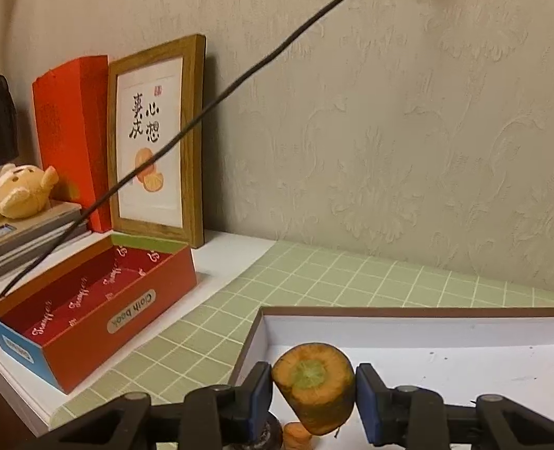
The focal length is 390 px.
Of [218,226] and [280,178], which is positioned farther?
[218,226]

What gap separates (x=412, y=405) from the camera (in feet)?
0.283

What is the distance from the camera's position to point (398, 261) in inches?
21.45

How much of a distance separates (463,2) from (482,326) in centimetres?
38.1

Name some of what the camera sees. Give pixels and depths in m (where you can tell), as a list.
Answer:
- plush toy (14, 189): 0.661 m
- black cable (242, 77)
- red folder (69, 134): 0.717 m
- carrot chunk (315, 388): 0.131 m
- green grid mat (377, 281): 0.464 m
- red open box (90, 312)

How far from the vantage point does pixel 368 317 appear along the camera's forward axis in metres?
0.345

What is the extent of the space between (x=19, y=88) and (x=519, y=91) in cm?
131.2

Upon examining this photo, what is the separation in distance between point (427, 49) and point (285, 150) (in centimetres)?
25.6

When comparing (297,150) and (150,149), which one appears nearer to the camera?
(297,150)

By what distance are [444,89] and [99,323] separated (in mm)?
477

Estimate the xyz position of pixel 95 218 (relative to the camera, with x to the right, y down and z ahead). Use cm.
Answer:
(-37.7, -2.3, 75.1)

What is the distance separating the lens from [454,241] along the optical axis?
1.605ft

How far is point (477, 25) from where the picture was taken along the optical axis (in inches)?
15.10

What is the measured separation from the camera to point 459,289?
0.427 meters

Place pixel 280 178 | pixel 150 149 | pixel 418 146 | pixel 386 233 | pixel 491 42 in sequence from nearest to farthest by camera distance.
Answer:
pixel 491 42 → pixel 418 146 → pixel 386 233 → pixel 280 178 → pixel 150 149

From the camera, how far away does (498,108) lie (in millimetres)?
405

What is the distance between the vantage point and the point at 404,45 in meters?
0.442

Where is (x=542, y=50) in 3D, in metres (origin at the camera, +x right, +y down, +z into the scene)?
(0.302, -0.222, 0.350)
